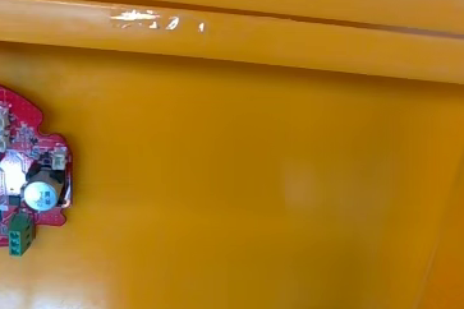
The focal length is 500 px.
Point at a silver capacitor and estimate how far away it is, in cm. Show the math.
Location: (42, 190)
Edges: (29, 207), (54, 178)
Size in pixels = √((54 − 29)² + (207 − 178)²) = 38 px
Actual size ≈ 1.8 cm
Distance = focal length × actual size / size in pixels = 500 × 1.8 / 38 = 23.7 cm
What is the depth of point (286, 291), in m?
0.279
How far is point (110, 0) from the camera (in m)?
0.163
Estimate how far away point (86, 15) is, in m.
0.164
